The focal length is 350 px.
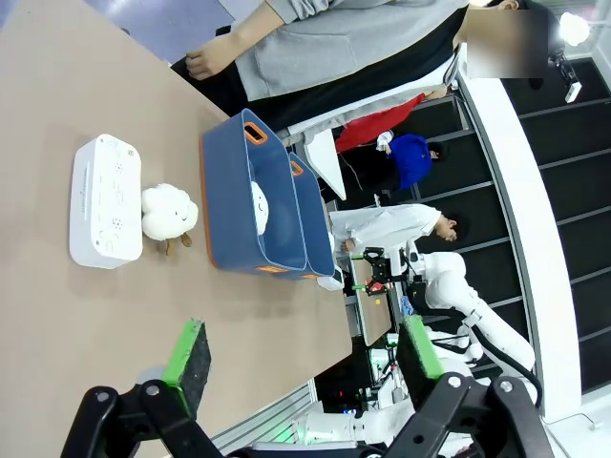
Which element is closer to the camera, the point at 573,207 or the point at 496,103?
the point at 573,207

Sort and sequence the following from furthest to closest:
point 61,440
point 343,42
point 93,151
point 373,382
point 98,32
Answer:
point 373,382, point 343,42, point 98,32, point 93,151, point 61,440

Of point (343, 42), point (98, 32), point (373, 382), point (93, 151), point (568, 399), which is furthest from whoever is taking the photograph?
point (568, 399)

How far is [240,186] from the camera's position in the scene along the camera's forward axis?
523 millimetres

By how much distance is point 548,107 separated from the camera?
155.86 inches

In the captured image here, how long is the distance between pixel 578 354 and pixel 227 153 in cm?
504.2

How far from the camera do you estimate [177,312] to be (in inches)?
17.14

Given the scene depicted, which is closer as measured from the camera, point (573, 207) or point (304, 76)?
point (304, 76)

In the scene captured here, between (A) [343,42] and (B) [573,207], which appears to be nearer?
(A) [343,42]

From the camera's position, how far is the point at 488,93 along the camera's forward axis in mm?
4424

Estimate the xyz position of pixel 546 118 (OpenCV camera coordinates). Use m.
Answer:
(3.507, -1.676, 3.969)

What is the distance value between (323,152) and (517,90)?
4385mm

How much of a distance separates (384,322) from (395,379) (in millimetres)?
495

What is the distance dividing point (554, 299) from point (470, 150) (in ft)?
8.095

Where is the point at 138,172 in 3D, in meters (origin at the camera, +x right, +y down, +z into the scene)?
(-0.190, -0.071, 0.361)

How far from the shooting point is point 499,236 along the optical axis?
4.324 m

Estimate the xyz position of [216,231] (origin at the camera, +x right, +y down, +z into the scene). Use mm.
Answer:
(-140, -4, 533)

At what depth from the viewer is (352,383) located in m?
2.027

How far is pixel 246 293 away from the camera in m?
0.616

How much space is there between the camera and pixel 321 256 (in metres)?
0.874

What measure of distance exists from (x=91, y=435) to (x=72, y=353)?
26.9 cm

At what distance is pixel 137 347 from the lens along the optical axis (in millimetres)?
354

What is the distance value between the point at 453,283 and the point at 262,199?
594 mm
